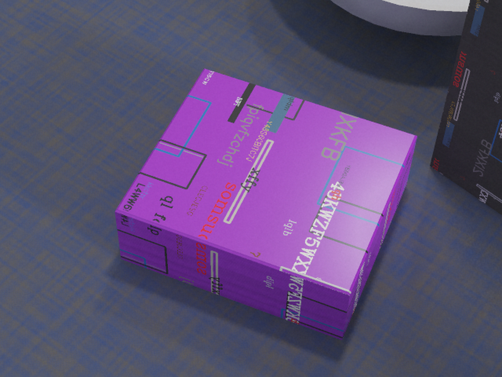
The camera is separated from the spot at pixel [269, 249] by 350 millimetres.
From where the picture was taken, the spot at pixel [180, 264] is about 368 millimetres away.
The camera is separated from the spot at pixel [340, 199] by 364 millimetres.
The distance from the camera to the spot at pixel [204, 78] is 398 millimetres.
